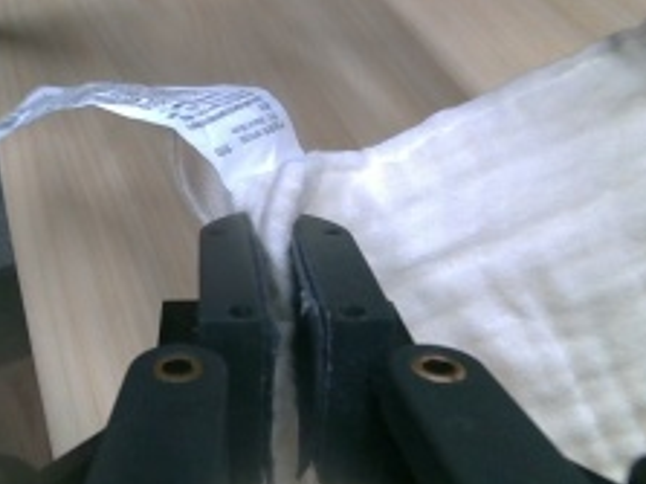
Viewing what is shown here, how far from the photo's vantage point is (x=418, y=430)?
65 mm

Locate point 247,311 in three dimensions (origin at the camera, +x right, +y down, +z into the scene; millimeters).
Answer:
(-10, 9, 81)

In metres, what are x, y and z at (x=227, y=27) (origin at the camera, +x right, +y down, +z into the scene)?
(-0.035, -0.078, 0.226)

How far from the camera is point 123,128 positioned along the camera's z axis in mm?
201

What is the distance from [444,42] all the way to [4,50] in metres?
0.16

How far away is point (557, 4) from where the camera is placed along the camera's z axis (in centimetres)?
22.4

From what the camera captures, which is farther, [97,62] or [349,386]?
[97,62]

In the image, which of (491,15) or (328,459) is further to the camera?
(491,15)

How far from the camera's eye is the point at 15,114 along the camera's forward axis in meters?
0.20

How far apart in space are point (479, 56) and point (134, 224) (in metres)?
0.12

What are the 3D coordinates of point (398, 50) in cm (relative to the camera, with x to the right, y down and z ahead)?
(2.4, -6.4, 21.6)

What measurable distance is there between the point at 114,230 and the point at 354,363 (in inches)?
4.76

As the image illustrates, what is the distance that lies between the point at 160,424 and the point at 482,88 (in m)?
0.17

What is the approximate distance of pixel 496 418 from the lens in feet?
0.22

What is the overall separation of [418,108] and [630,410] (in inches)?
4.38

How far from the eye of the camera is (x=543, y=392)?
12.3 cm

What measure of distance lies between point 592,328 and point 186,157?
0.12 meters

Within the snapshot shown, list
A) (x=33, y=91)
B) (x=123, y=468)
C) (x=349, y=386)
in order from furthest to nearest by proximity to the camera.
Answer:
(x=33, y=91), (x=349, y=386), (x=123, y=468)

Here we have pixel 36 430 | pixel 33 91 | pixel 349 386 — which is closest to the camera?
pixel 349 386

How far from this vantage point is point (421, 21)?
223 millimetres

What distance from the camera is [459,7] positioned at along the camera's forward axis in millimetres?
226

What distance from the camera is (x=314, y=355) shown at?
0.276 feet

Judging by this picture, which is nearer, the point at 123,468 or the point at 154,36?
the point at 123,468
